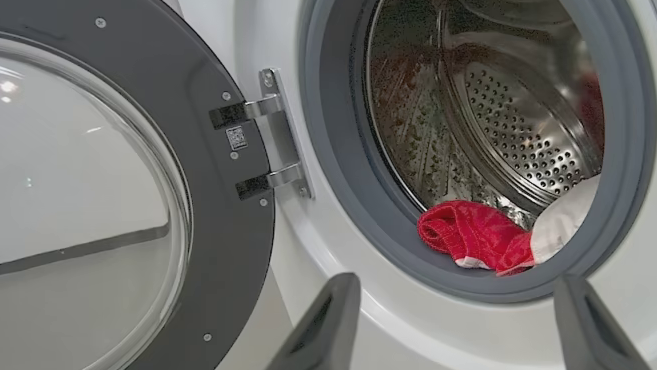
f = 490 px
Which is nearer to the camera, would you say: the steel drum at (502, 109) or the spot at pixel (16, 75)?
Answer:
spot at pixel (16, 75)
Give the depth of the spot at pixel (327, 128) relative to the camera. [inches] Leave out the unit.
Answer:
19.3
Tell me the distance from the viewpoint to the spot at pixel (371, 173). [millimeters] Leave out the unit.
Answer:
523
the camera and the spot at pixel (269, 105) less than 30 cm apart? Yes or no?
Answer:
No
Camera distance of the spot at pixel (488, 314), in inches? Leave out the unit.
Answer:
16.6
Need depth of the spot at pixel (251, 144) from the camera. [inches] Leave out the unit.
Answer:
20.0
